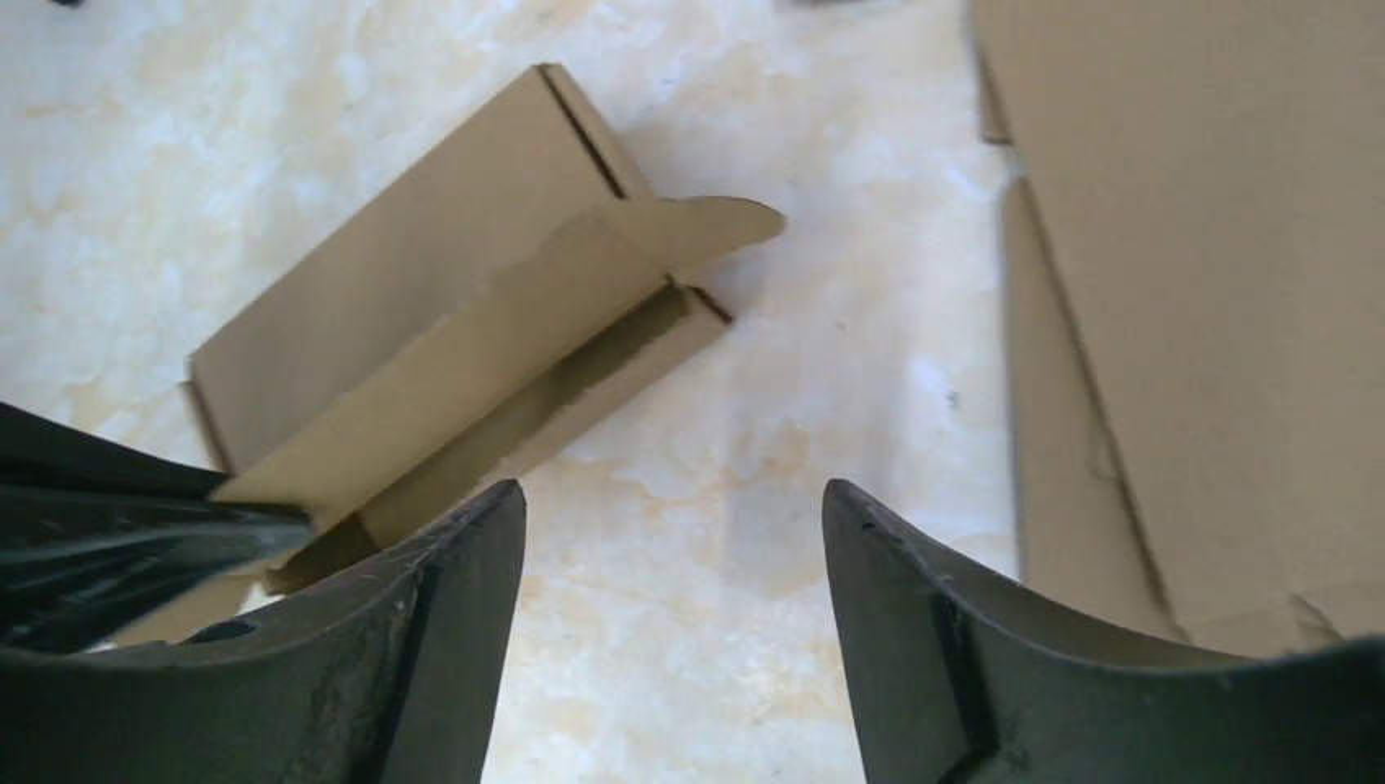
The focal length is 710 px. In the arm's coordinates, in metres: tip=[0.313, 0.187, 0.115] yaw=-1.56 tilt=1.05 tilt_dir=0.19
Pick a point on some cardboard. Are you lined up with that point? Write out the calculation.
Cardboard: pixel (1194, 110)
Where the gripper would land if lowered straight down: (769, 499)
Offset right in the picture ≈ 0.133 m
Offset up in the picture ≈ 0.114 m
Picture right, in the arm's axes = (cos(yaw), sin(yaw)) = (cos(-1.56), sin(-1.56)) = (0.011, -1.000)
Picture up, in the arm's axes = (-sin(yaw), cos(yaw)) = (1.000, 0.011)
Move = offset right × picture right + offset up × picture up = 0.133 × (0.011, -1.000) + 0.114 × (1.000, 0.011) = (0.115, -0.132) m
Target = tip + move = (0.313, 0.187) + (0.115, -0.132) = (0.428, 0.055) m
Distance to move = √(0.115² + (-0.132)²) = 0.175 m
Lined up (within 0.02 m)? 0.175 ≥ 0.02, so no
